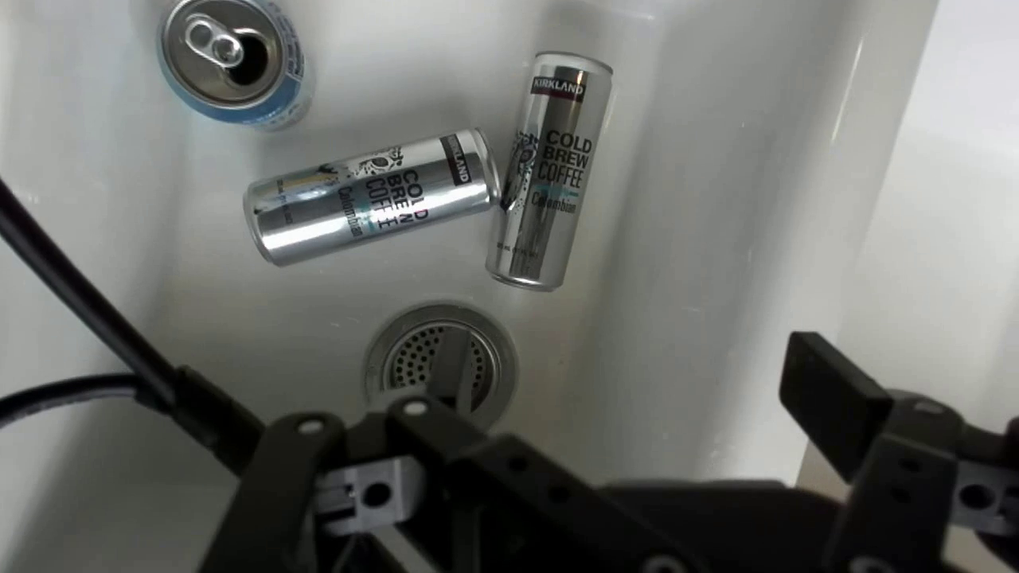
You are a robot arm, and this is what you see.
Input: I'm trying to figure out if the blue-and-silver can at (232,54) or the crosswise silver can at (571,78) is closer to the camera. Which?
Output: the blue-and-silver can
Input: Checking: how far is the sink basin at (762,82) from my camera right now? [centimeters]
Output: approx. 32.2 cm
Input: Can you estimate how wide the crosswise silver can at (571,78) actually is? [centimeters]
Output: approx. 5.5 cm
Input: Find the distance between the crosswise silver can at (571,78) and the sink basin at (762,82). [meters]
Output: approx. 0.118 m
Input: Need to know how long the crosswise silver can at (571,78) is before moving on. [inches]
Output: approx. 6.2 in
